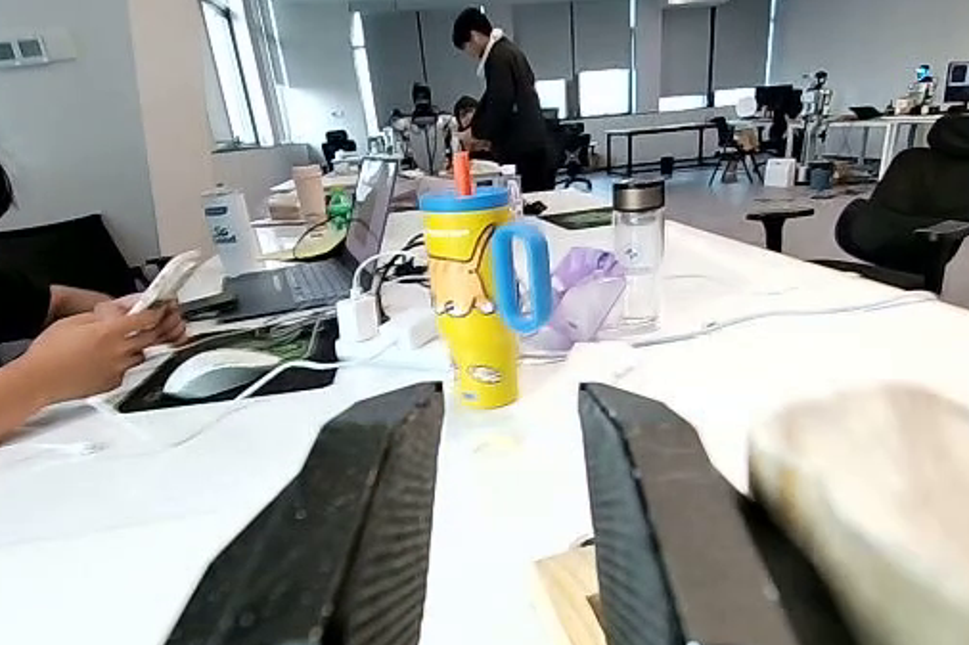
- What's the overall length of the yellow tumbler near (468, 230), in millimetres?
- Best guess, 210 millimetres.
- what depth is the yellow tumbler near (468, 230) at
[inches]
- It's about 20.0 inches away.
